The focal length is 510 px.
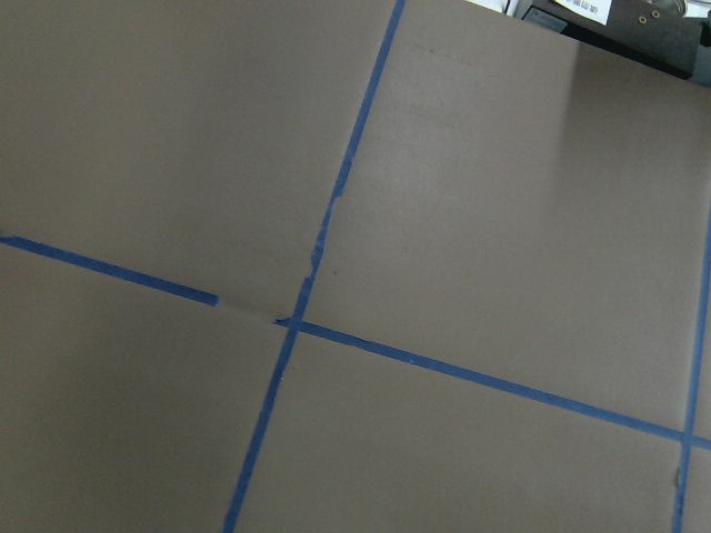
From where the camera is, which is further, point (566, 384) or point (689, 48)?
point (689, 48)

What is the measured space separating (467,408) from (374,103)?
0.314 meters

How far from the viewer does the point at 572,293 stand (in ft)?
1.696

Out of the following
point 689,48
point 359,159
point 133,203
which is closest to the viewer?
point 133,203

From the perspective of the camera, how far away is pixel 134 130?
0.481 m

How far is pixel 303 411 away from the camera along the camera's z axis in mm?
452

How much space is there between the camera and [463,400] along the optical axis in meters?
0.476

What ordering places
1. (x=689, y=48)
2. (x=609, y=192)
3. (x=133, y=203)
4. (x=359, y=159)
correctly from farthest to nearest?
(x=689, y=48) → (x=609, y=192) → (x=359, y=159) → (x=133, y=203)

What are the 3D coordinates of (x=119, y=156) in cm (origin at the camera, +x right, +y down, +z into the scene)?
(-21.9, -10.0, 47.4)

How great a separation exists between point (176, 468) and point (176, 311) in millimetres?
131

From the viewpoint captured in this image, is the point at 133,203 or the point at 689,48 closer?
the point at 133,203

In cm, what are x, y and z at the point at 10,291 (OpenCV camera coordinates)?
(-29.4, 2.3, 43.4)

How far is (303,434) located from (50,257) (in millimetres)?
269

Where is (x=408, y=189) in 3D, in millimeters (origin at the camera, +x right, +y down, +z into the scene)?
(51, -75, 512)

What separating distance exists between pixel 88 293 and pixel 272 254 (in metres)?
0.161

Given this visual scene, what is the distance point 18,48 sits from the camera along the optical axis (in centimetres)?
48.0

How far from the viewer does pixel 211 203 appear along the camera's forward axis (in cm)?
47.8

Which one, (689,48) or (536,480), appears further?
(689,48)

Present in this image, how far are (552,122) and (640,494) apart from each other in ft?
1.256

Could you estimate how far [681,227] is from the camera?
1.817 ft

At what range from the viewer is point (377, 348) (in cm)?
47.3

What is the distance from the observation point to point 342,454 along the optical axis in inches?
17.68

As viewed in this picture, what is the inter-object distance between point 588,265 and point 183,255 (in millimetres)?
398
